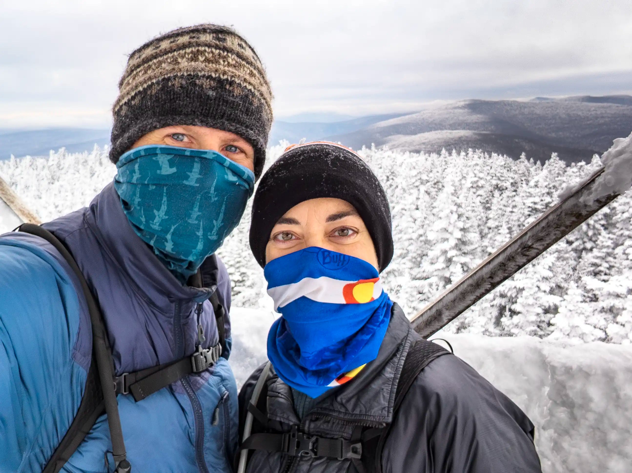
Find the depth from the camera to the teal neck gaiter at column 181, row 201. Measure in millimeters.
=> 692 mm
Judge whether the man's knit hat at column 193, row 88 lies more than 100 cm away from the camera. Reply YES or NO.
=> NO
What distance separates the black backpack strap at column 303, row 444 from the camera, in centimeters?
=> 63.8 cm
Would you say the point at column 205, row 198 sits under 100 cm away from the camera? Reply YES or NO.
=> YES
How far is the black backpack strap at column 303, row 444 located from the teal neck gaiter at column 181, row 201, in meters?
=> 0.359 m
